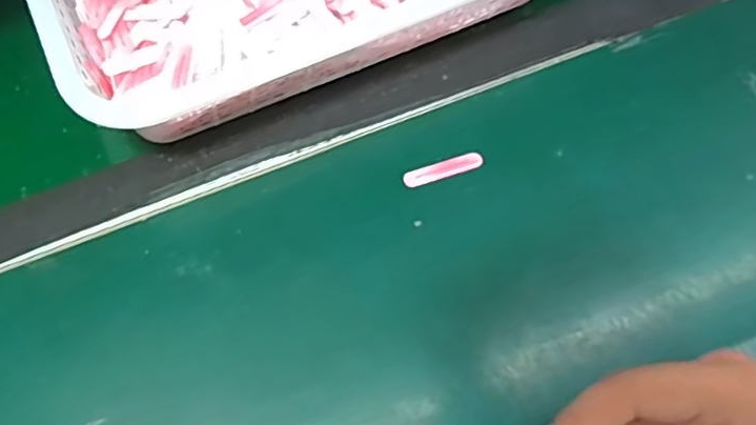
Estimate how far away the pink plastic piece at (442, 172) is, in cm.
40.6
